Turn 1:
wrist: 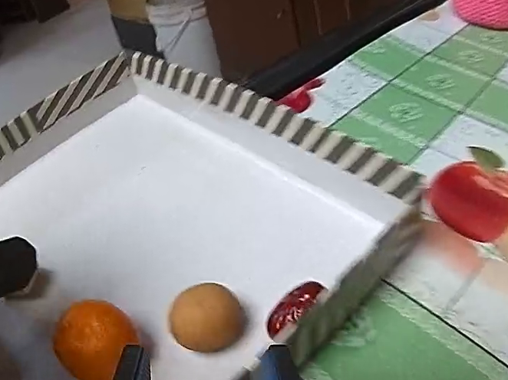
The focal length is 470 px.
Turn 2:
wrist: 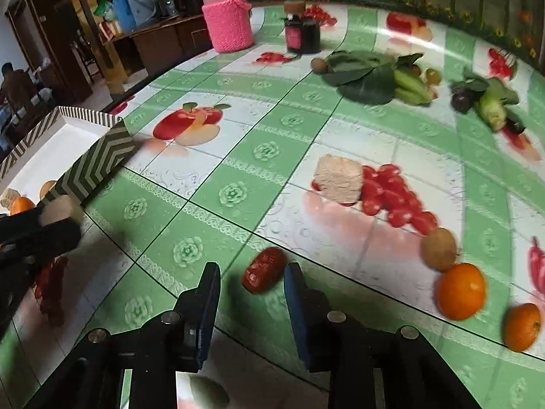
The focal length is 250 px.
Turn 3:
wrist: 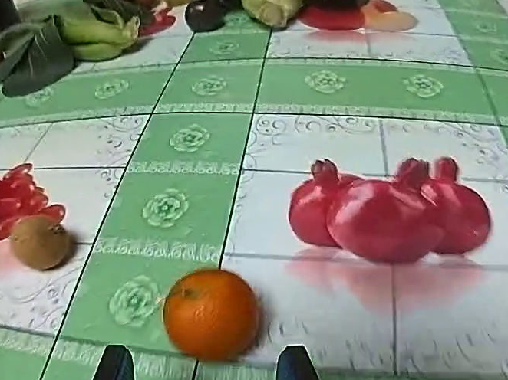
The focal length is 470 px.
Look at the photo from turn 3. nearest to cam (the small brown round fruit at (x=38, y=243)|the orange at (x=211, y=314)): orange
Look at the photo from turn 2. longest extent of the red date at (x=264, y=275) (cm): 3
